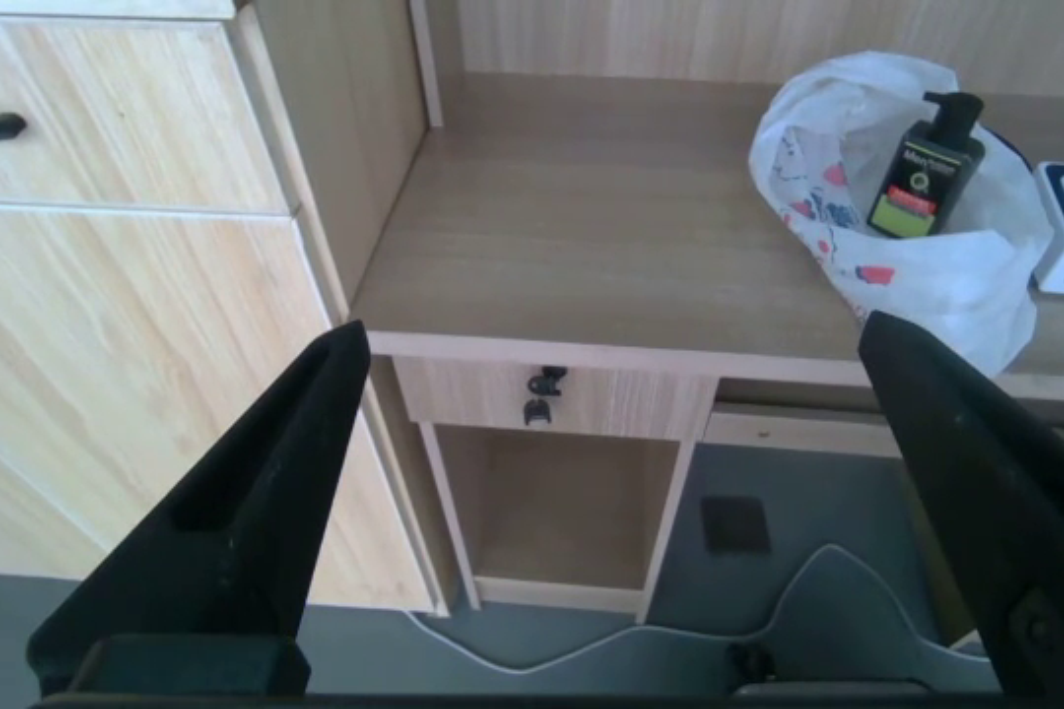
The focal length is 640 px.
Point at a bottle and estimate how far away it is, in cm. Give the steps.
Pixel: (938, 156)
Endpoints: (899, 149), (966, 182)
Apparent span = √((966 − 899)² + (182 − 149)²) = 75 px
Actual span ≈ 6.2 cm
Distance = focal length × actual span / apparent span = 640 × 6.2 / 75 = 52.9 cm
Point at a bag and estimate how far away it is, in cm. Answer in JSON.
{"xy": [948, 282], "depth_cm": 44.0}
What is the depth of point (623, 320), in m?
0.537
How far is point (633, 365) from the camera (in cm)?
52.8
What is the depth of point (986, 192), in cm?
55.7
